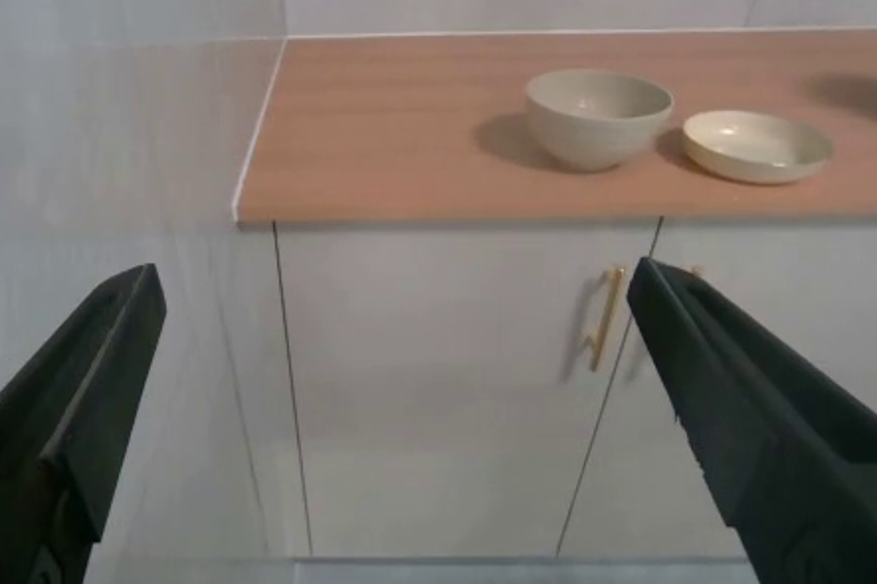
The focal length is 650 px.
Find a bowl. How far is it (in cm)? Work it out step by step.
Position in the image: (616, 127)
Edge pixels: (527, 120), (664, 120)
Span in pixels = 664 − 527 = 137 px
Physical span ≈ 12.5 cm
Depth = focal length × physical span / span in pixels = 650 × 12.5 / 137 = 59.3 cm
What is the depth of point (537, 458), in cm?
88.5
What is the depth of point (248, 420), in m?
0.675
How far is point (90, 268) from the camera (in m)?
0.307
